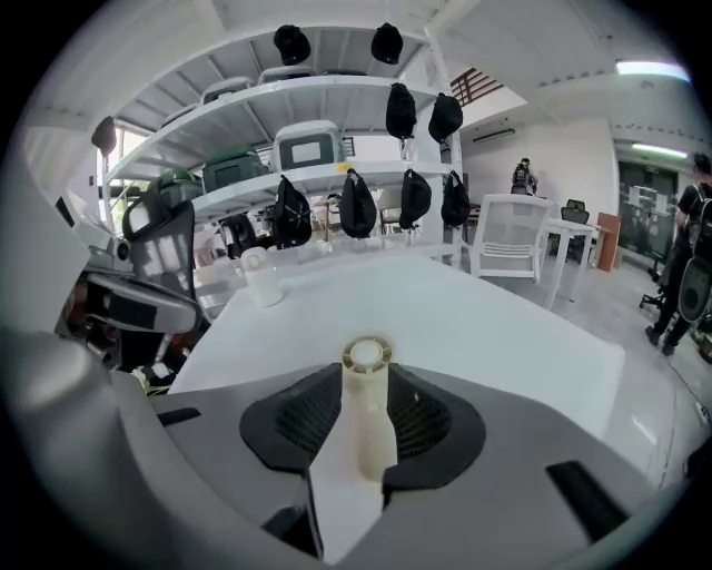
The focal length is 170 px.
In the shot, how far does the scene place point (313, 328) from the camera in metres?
0.284

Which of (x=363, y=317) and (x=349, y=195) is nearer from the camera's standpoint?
(x=363, y=317)

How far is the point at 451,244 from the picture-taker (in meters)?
0.858

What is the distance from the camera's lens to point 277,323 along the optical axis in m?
0.307

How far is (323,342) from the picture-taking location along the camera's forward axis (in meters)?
0.252

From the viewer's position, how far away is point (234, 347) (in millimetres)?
246

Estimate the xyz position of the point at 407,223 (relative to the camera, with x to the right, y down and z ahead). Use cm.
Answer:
(19.9, -27.4, 71.6)

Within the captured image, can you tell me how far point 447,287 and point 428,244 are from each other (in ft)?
1.973

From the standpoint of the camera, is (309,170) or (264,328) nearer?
(264,328)

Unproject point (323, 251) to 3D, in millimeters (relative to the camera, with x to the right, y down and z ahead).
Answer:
(-229, -191, 938)

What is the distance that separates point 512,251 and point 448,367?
1073mm

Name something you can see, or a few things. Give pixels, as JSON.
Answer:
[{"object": "fan", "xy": [367, 411]}]

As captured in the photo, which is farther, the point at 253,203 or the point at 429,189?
the point at 253,203

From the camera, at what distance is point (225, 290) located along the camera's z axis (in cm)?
64.0

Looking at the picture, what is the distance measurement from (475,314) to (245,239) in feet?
5.586

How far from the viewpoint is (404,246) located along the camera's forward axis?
0.882 meters

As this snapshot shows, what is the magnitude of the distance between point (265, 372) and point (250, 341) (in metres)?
0.091

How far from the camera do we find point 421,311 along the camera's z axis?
295mm
